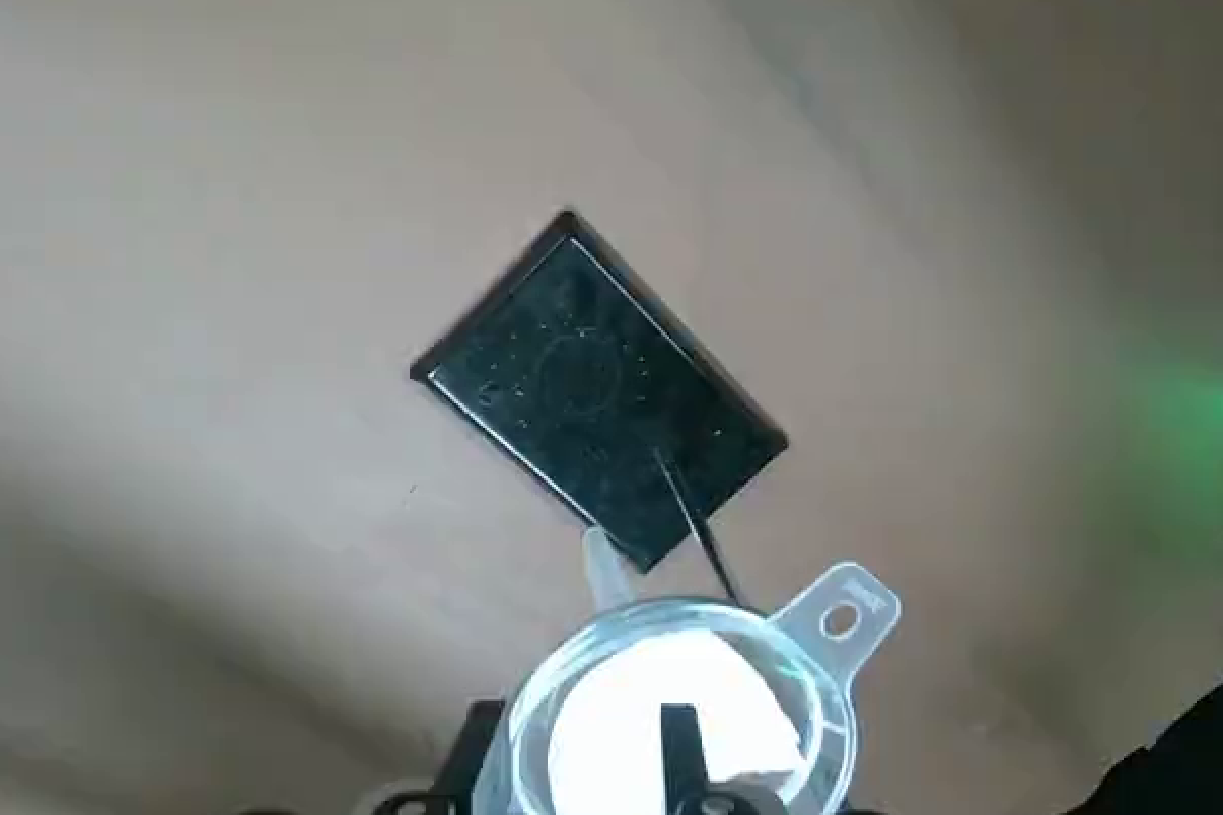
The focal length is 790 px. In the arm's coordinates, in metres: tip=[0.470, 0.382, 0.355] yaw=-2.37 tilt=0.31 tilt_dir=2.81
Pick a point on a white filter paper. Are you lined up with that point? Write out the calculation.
White filter paper: at (605, 775)
Spot straight below the gripper: (580, 676)
Offset right in the image ≈ 0.005 m
Offset up in the image ≈ -0.024 m
Image right, in the arm's axes = (cos(yaw), sin(yaw)) = (cos(-2.37), sin(-2.37)) = (-0.717, -0.697)
Image up, in the arm's axes = (-sin(yaw), cos(yaw)) = (0.697, -0.717)
Move = offset right × image right + offset up × image up = 0.005 × (-0.717, -0.697) + (-0.024) × (0.697, -0.717) = (-0.020, 0.014) m
Goal = tip + move = (0.470, 0.382) + (-0.020, 0.014) = (0.450, 0.396) m
Length of the move = √((-0.020)² + 0.014²) = 0.024 m
Lined up (within 0.02 m)? 0.024 ≥ 0.02, so no
